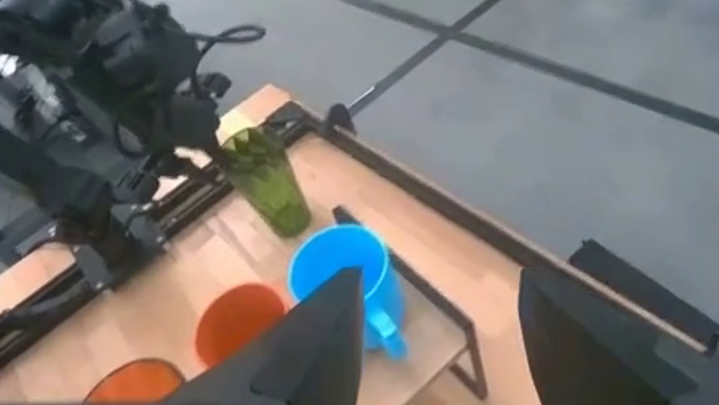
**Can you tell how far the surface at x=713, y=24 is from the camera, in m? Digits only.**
2.075

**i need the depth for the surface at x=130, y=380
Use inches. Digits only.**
15.3

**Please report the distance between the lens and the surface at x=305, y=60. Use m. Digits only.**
2.700

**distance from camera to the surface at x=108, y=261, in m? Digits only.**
0.812

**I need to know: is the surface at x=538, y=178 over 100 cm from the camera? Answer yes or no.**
Yes.

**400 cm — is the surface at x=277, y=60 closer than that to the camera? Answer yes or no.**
Yes.

